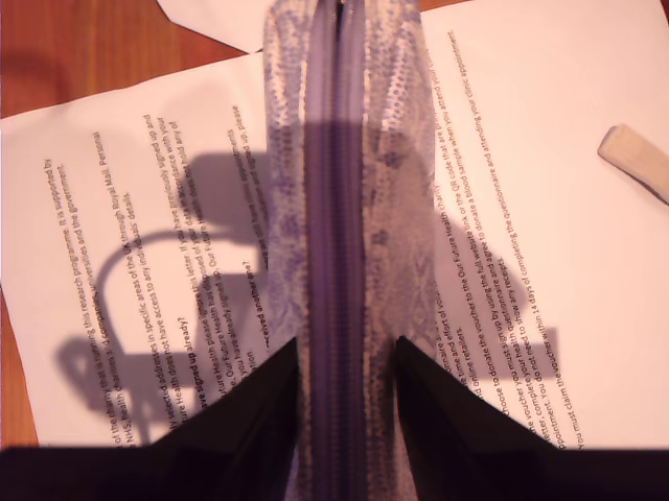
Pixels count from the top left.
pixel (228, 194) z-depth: 19.5 centimeters
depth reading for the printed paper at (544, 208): 20.0 centimeters
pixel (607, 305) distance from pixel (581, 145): 6.8 centimeters
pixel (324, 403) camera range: 10.0 centimeters
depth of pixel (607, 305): 19.7 centimeters
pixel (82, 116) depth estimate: 19.6 centimeters
